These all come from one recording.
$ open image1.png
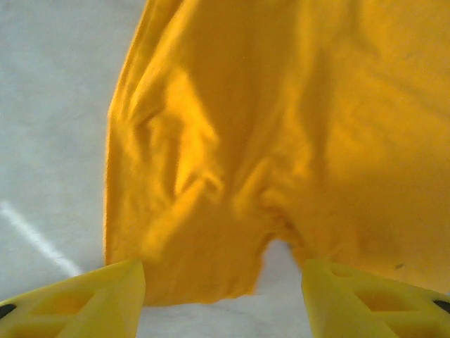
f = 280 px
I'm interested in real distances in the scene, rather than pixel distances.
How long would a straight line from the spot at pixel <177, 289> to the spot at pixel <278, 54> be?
~23.4 centimeters
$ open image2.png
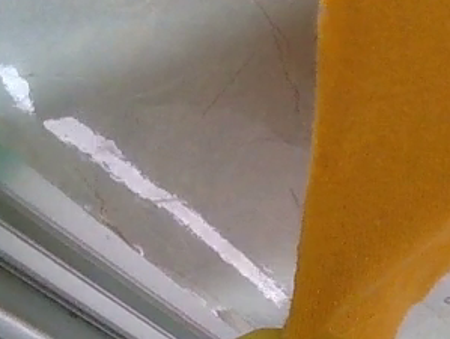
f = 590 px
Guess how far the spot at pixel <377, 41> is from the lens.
~13.5 centimeters
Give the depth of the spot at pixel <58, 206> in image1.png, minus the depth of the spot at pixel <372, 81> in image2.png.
7.0 centimeters
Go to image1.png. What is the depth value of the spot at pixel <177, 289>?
~25.9 centimeters
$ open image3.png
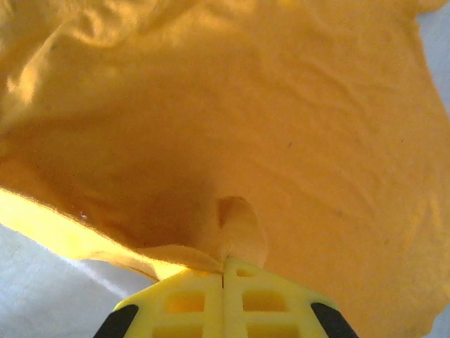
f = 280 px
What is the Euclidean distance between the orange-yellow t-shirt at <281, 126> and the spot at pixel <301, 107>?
~2.9 centimeters
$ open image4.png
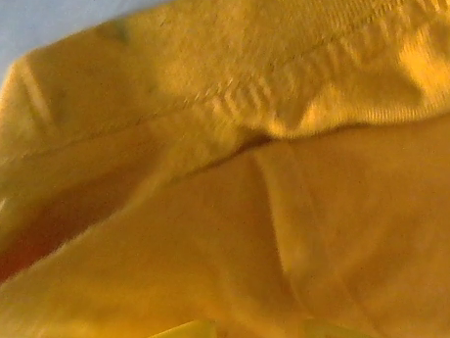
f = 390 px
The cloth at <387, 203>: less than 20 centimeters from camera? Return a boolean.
true
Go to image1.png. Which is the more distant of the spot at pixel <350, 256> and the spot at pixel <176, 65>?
the spot at pixel <350, 256>
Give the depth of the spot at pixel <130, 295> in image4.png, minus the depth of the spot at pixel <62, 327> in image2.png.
-8.0 centimeters
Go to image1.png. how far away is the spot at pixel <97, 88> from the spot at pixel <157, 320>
~22.4 centimeters
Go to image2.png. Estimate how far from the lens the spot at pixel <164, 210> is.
~15.8 centimeters
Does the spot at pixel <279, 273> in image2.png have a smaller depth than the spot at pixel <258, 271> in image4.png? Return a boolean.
false
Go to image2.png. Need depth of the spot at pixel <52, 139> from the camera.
~14.4 centimeters
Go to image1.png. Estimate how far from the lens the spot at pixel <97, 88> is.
~19.6 centimeters
